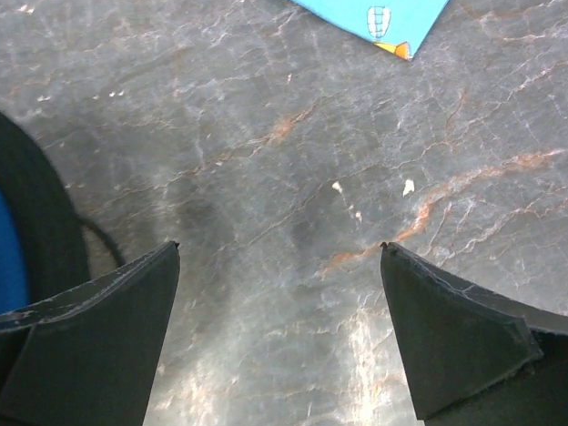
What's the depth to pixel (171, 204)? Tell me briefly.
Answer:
The depth is 25.8cm.
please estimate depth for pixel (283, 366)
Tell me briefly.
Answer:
About 24.0cm from the camera.
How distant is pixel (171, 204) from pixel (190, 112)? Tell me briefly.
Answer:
I get 6.9cm.
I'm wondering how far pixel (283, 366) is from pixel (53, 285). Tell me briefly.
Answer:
approx 15.1cm
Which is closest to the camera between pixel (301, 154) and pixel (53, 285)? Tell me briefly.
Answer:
Pixel (53, 285), I think.
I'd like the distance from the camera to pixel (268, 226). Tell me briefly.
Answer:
Its depth is about 24.9cm.
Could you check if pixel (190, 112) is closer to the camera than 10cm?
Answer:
no
